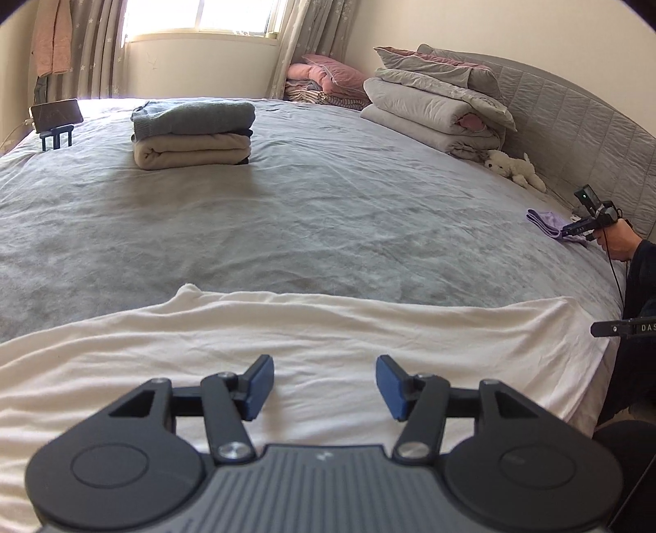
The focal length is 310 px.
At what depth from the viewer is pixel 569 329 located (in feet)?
0.913

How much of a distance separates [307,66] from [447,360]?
249.3 centimetres

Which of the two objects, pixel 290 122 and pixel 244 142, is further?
pixel 290 122

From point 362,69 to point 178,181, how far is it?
2.593m

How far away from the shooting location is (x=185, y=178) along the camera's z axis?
0.377 meters

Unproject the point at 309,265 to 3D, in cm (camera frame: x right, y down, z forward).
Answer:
(-1.2, -2.1, 27.1)

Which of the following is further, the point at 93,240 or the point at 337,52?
the point at 337,52

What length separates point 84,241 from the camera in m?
0.228

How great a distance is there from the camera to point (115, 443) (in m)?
0.050

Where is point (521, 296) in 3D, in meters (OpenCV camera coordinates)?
(0.241, 0.010, 0.317)

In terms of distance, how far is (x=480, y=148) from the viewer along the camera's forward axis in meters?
1.160

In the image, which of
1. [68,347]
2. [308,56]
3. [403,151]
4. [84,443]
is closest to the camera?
[84,443]

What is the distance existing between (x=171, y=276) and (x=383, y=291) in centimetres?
17.7

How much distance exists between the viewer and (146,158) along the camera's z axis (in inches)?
14.83

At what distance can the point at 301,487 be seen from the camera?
46 millimetres

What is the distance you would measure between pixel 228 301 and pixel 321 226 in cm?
16.5

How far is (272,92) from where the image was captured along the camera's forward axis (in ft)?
7.131

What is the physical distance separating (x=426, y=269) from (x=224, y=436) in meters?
0.285

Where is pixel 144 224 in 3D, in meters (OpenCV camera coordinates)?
(-0.183, -0.066, 0.271)

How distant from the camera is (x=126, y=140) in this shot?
1.660 ft

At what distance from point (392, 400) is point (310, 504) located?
0.082m

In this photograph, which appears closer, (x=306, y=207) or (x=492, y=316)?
(x=492, y=316)

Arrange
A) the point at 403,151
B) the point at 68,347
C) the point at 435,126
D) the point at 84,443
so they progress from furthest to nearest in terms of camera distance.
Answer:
the point at 435,126, the point at 403,151, the point at 68,347, the point at 84,443
